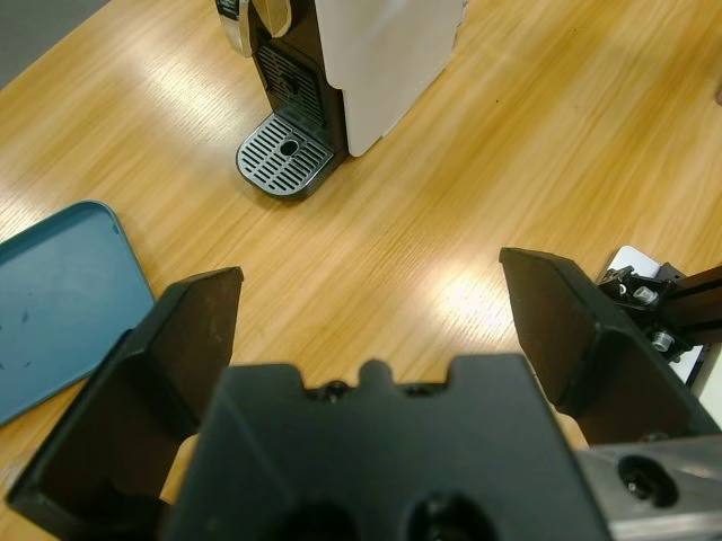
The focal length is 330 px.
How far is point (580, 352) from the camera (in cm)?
7.8
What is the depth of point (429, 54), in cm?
33.8
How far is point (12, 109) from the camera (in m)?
0.384
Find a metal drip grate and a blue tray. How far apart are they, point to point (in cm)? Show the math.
Metal drip grate: at (279, 158), depth ≈ 33.8 cm
Blue tray: at (73, 286), depth ≈ 32.6 cm
Gap in the image plane ≈ 23.8 cm
Depth gap = 33.8 − 32.6 = 1.2 cm
Total distance = √(gap in the image plane² + depth gap²) = √(23.8² + 1.2²) = 23.8 cm
